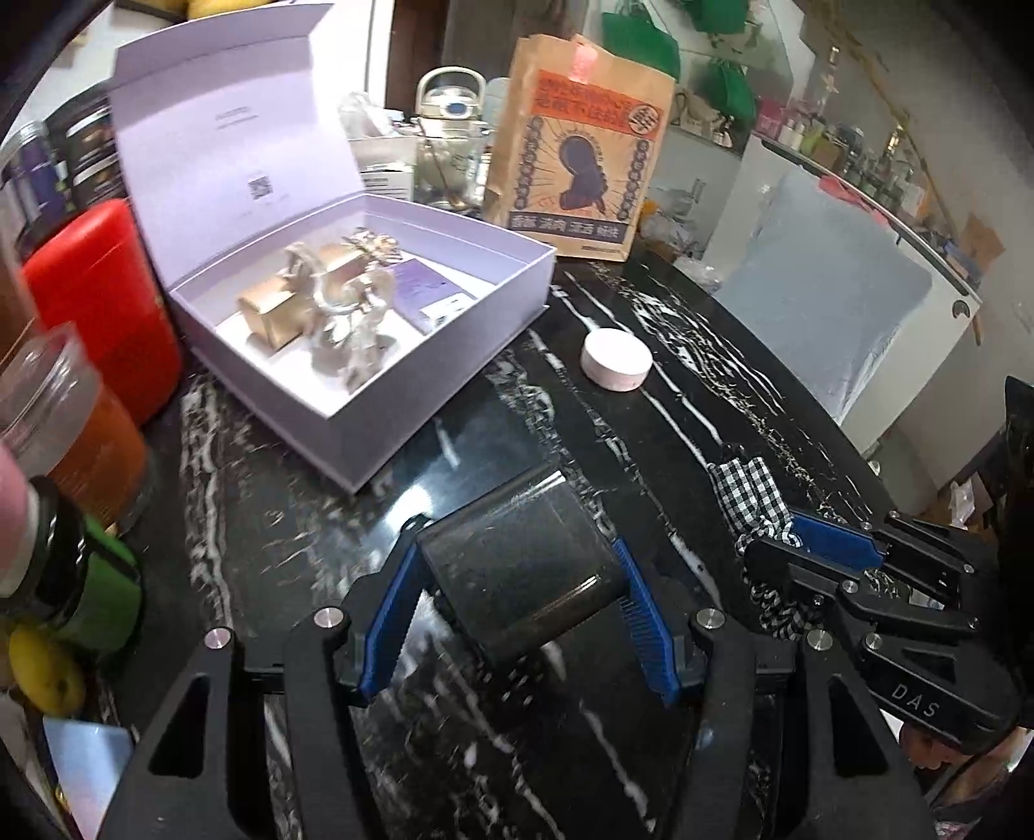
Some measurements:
In the camera's frame, with x right, y down, z forward, what is the (x, y, z) position of the round pink-white compact in cm?
Answer:
(6.8, -5.4, 26.2)
